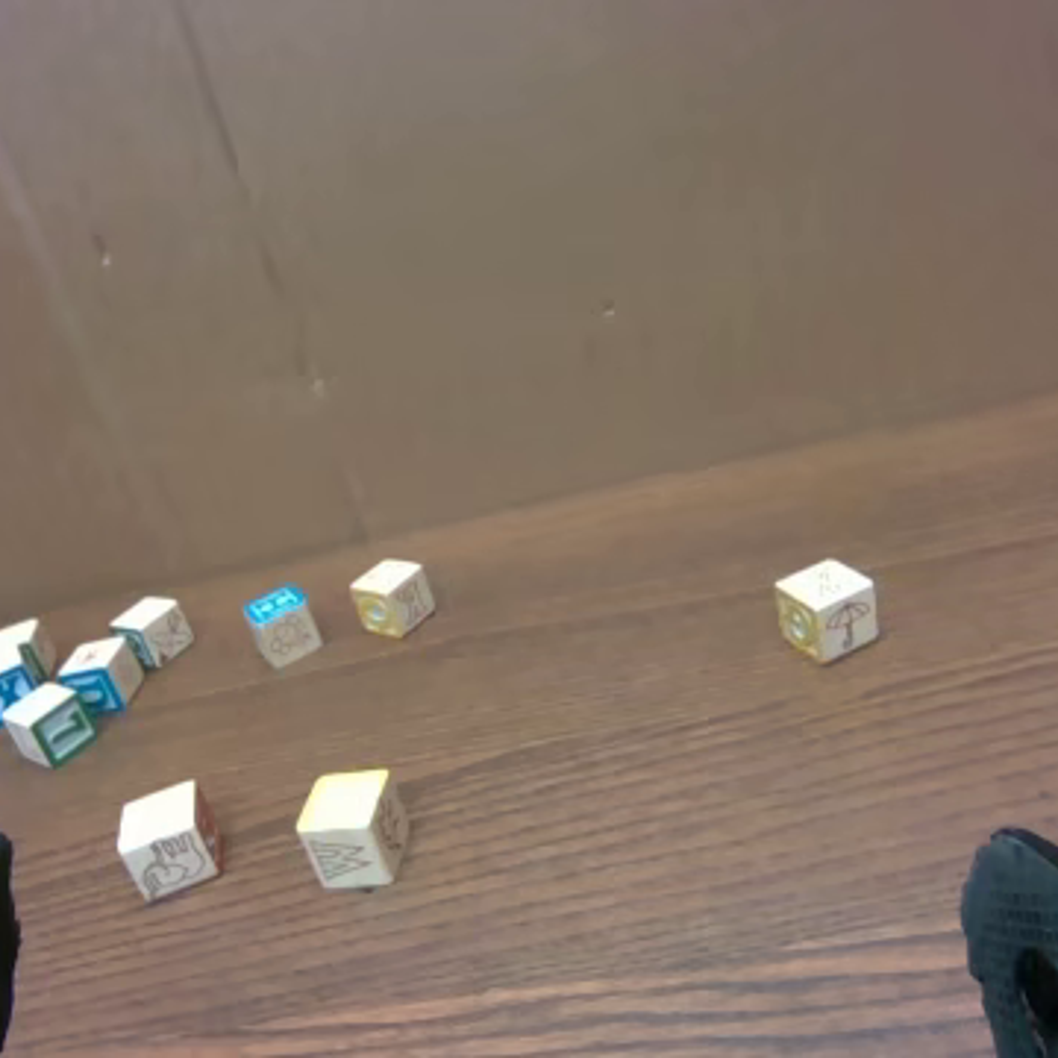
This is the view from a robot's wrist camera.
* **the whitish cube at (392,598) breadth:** 4.0 cm.
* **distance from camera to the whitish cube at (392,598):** 51.0 cm.
